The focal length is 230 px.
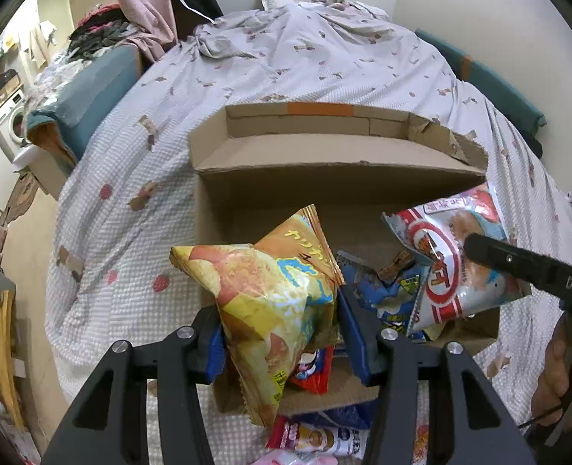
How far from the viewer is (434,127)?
0.833 feet

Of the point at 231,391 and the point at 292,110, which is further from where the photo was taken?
the point at 292,110

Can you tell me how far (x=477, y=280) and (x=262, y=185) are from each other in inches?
7.38

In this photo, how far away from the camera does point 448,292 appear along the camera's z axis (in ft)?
0.451

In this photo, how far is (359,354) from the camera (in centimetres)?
7.1

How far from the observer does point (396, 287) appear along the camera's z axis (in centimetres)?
19.1

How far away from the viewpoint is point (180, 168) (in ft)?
1.007

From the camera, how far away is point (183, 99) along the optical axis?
1.442 feet

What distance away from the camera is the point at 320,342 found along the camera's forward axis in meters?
0.106

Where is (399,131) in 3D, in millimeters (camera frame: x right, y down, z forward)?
(183, -161, 316)

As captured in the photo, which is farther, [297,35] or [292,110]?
[297,35]

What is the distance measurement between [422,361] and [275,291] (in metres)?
0.061

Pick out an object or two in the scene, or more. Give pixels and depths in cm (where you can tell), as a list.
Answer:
- bed (323, 63): 59.0 cm
- washing machine (12, 118)
- teal cushion (93, 90)

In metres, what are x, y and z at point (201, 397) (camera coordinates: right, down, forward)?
(-0.087, 0.169, 0.183)

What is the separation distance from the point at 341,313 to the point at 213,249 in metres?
0.063

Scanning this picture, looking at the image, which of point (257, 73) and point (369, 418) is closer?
point (369, 418)

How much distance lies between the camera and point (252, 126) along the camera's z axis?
0.300 metres

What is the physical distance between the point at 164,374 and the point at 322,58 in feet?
2.770
